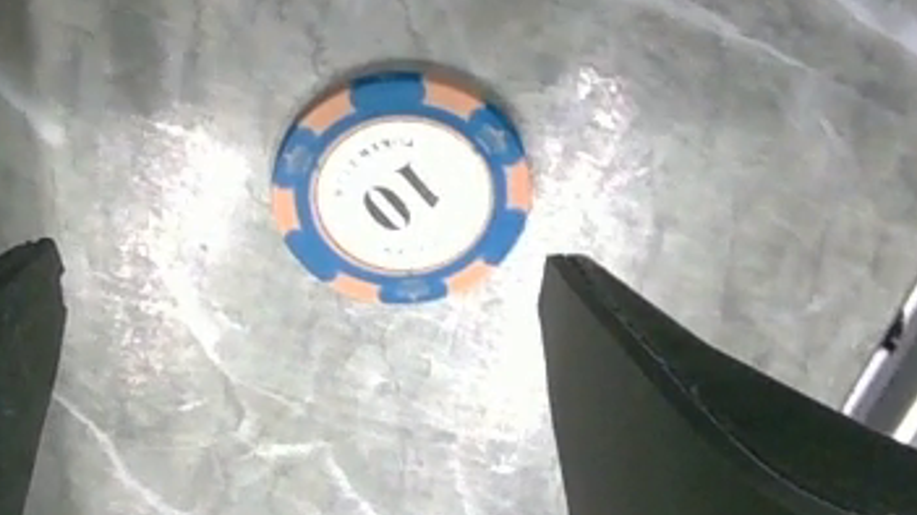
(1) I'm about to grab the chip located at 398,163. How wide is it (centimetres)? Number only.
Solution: 4.0
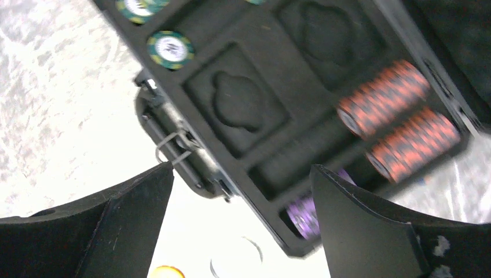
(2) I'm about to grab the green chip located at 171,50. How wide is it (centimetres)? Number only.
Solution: 3.6
